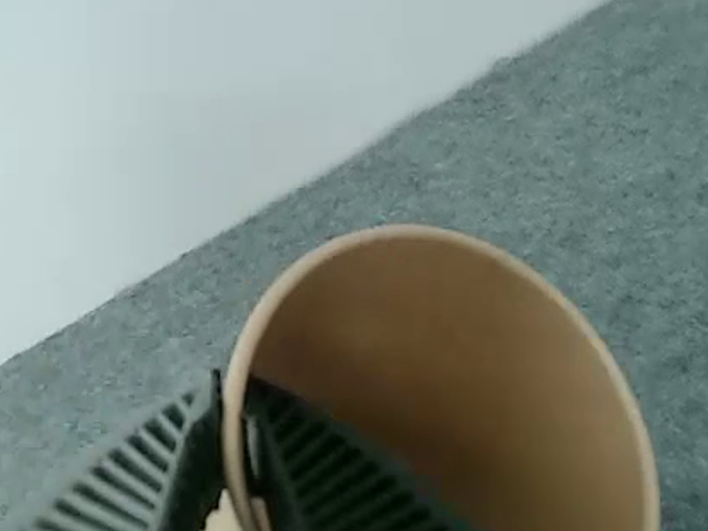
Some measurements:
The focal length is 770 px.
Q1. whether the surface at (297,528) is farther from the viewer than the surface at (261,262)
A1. no

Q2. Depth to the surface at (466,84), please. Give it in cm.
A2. about 52.7 cm

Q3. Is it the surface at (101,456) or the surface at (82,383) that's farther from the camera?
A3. the surface at (82,383)

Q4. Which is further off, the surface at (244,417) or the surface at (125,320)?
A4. the surface at (125,320)

